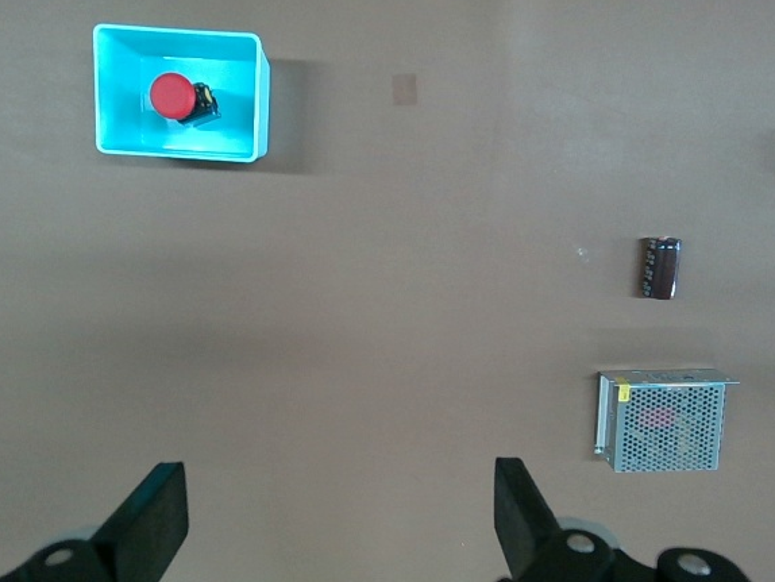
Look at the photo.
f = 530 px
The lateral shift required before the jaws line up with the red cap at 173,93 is 165 millimeters left.
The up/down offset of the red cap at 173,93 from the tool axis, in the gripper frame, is 192 millimeters up.
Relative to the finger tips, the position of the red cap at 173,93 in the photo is higher.
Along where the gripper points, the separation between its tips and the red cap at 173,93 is 300 millimeters.
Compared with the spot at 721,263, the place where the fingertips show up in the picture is lower.
